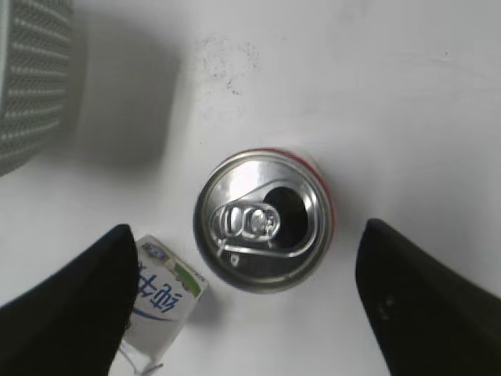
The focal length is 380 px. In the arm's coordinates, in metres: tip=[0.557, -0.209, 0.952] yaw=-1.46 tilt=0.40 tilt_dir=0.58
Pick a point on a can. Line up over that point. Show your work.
Can: at (263, 218)
Going straight down, the gripper lands at: (258, 238)
Error right in the image ~ 0.002 m
Error up in the image ~ 0.007 m
Image right, in the arm's axes = (cos(yaw), sin(yaw)) = (cos(-1.46), sin(-1.46)) = (0.111, -0.994)
Image up, in the arm's axes = (-sin(yaw), cos(yaw)) = (0.994, 0.111)
Move = error right * image right + error up * image up = 0.002 * (0.111, -0.994) + 0.007 * (0.994, 0.111) = (0.007, -0.001) m
Target = tip + move = (0.557, -0.209) + (0.007, -0.001) = (0.564, -0.210) m
Distance to move = sqrt(0.007**2 + (-0.001)**2) = 0.007 m
Lined up already (within 0.02 m)? 0.007 < 0.02, so yes
